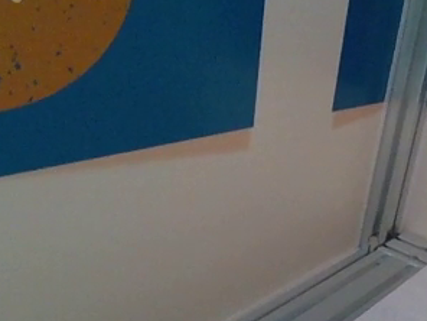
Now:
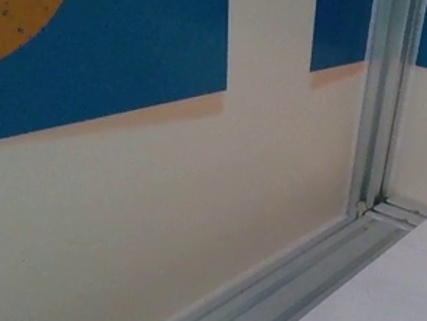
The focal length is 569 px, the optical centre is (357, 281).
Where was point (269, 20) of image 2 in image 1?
[296, 63]
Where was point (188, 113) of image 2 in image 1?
[215, 148]
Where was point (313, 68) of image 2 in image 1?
[335, 108]
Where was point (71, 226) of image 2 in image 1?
[99, 252]
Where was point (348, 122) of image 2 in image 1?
[365, 159]
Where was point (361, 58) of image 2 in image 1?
[381, 99]
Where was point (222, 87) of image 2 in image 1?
[250, 124]
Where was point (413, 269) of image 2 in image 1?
[423, 307]
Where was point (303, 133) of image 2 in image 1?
[322, 169]
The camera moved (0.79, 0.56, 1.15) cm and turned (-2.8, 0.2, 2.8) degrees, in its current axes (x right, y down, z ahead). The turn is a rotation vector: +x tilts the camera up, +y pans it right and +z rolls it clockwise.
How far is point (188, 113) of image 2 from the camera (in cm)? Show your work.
Same point in image 1: (215, 148)
Lens distortion: small
Corrected for the turn = (215, 148) rotated by (2.8, -0.2, -2.8) degrees = (204, 125)
Shift in x = 204 - 188 = 16 px
Pixels from centre = 204 - 357 = -153 px
Depth = (focal length * move right - pixels from centre * move ahead) / shift = (569 * 0.79 - (-153) * 1.15) / 16 = (449.51 - (-175.95)) / 16 = 625.46 / 16 = 39.1 cm
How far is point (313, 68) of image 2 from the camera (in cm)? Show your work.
Same point in image 1: (335, 108)
Lens distortion: small
Corrected for the turn = (335, 108) rotated by (2.8, -0.2, -2.8) degrees = (323, 78)
Shift in x = 323 - 313 = 10 px
Pixels from centre = 323 - 357 = -34 px
Depth = (focal length * move right - pixels from centre * move ahead) / shift = (569 * 0.79 - (-34) * 1.15) / 10 = (449.51 - (-39.1)) / 10 = 488.61 / 10 = 48.9 cm
